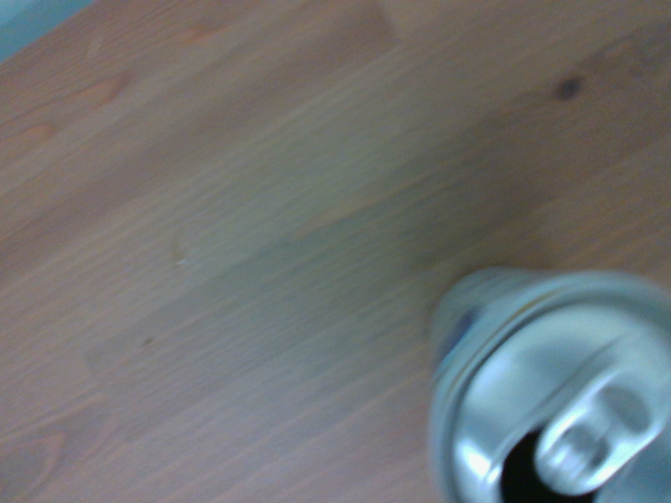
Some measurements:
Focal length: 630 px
Query: Checking: how far is the point at (350, 266) from the point at (494, 52), in millimeters? Roughly is fine. Reply in plain English.
Result: Best guess: 100 millimeters.
Query: What distance separates the point at (229, 173) from the point at (526, 33), in millimeters? Roughly is fine. Reply in plain English.
Result: approx 129 millimeters
Query: Depth of the point at (526, 33) from the viewer, in millimeters? Roughly is fine. Reply in plain English.
Result: The camera is 246 millimeters from the point at (526, 33).
Query: Estimate, in the real 3D scene, the distance from the point at (430, 281) to the point at (639, 196). Measure in millimeters. Roughly is fine. Reply in plain English.
Result: Roughly 85 millimeters in a straight line.
Query: Say the depth of the point at (229, 173). Measure in millimeters. Roughly is fine. Reply in plain English.
Result: The point at (229, 173) sits about 260 millimeters away.
Query: Can you tell how far the point at (430, 281) is from the camera, in millimeters? Roughly is fine. Reply in plain English.
Result: That's 253 millimeters.
